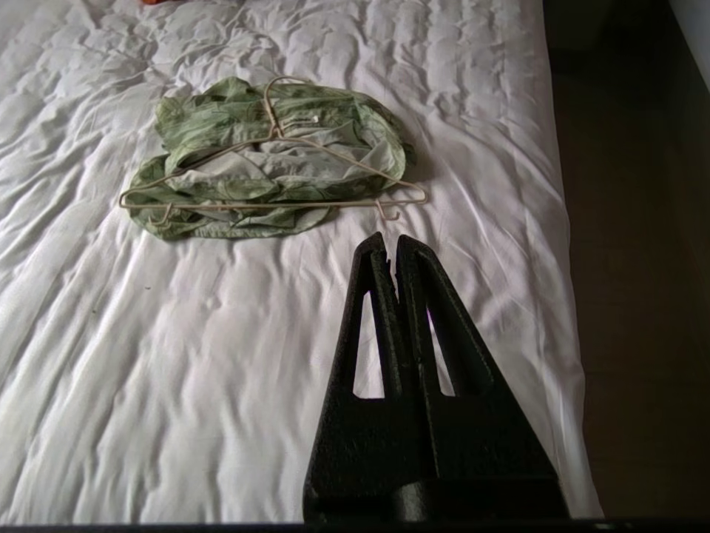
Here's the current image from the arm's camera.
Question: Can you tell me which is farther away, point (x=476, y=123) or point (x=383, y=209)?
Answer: point (x=476, y=123)

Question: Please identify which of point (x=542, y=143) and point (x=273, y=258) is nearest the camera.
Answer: point (x=273, y=258)

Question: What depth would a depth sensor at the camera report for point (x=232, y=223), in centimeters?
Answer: 62.5

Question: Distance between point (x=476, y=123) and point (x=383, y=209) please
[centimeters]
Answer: 23.7

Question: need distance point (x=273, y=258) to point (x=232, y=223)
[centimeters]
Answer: 7.5

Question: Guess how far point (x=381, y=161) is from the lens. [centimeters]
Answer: 67.5

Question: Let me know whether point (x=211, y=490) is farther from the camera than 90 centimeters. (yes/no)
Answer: no

